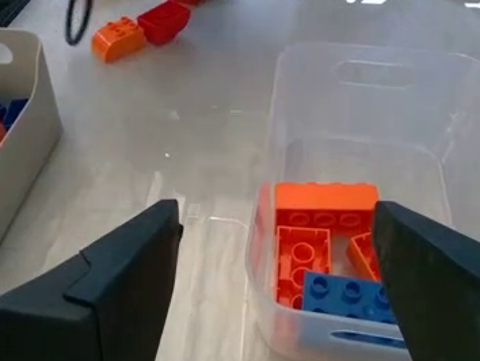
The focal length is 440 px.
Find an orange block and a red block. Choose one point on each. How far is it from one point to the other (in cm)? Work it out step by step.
Orange block: at (118, 40), depth: about 43.0 cm
Red block: at (163, 21), depth: about 44.7 cm
Gap across the image: about 4.8 cm
Depth gap = 44.7 - 43.0 = 1.7 cm
Total distance = sqrt(gap across the image^2 + depth gap^2) = sqrt(4.8^2 + 1.7^2) = 5.1 cm
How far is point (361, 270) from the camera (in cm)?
25.7
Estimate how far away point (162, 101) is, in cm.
39.5
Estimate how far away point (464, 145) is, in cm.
32.7
